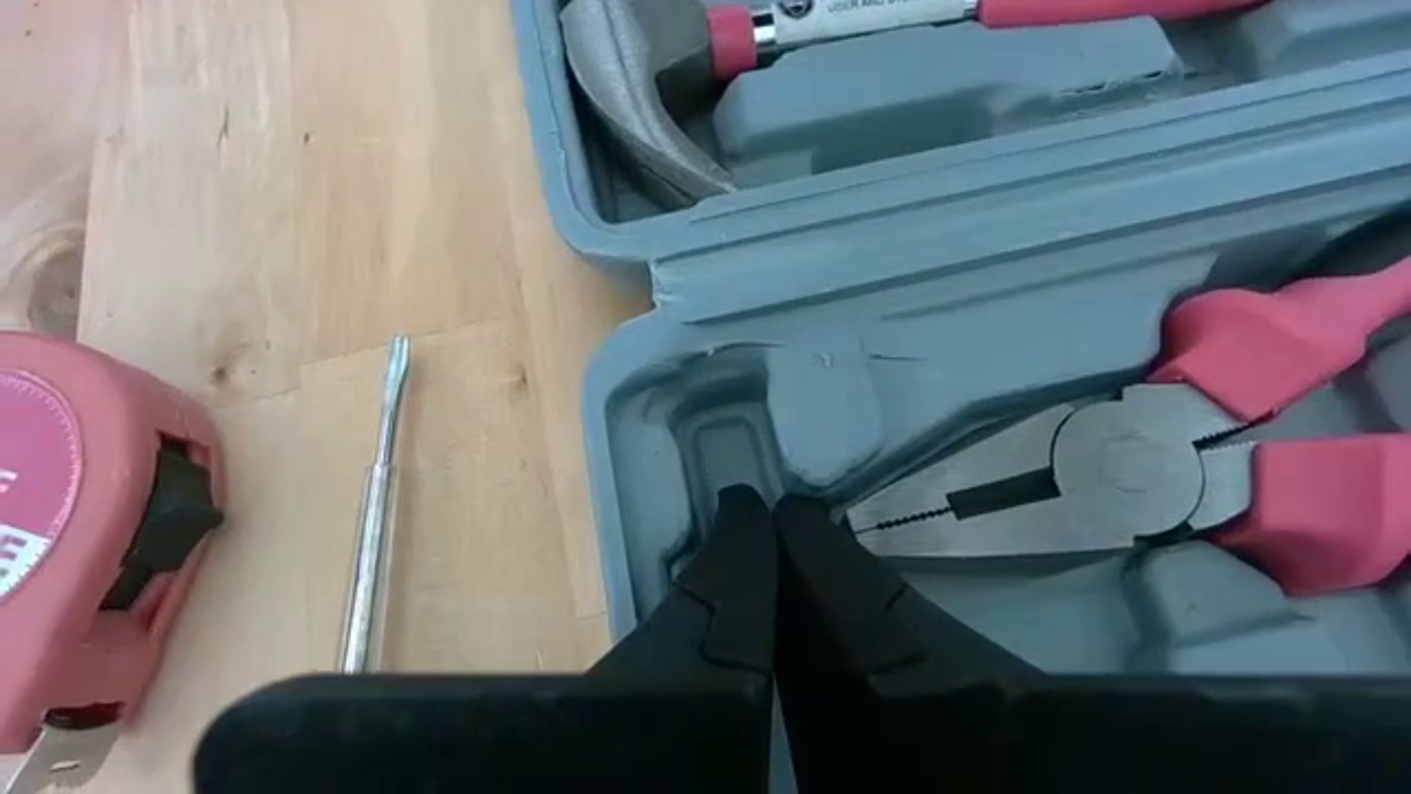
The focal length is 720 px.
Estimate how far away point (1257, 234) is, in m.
0.110
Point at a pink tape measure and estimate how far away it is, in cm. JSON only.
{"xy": [87, 543], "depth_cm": 10.3}
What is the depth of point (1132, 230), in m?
0.110
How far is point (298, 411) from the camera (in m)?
0.130
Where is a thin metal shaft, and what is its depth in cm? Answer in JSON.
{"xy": [375, 530], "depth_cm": 12.0}
